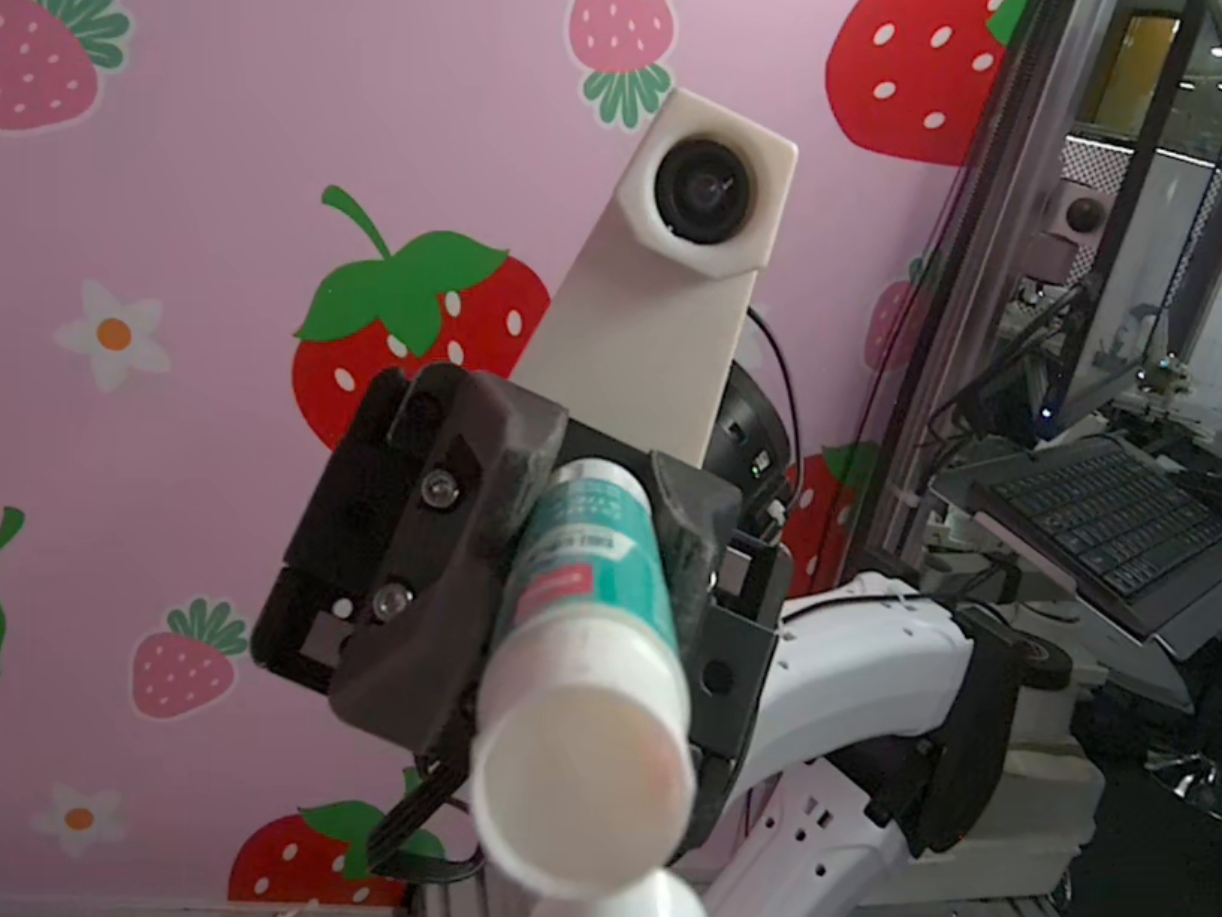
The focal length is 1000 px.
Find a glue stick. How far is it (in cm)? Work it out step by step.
Pixel: (615, 657)
Edges: (483, 678), (684, 678)
Size in pixels = 684 - 483 = 201 px
Actual size: about 2.0 cm
Distance = focal length * actual size / size in pixels = 1000 * 2.0 / 201 = 10.0 cm
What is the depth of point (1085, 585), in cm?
65.3
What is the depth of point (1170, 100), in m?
0.511
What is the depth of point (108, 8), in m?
0.535
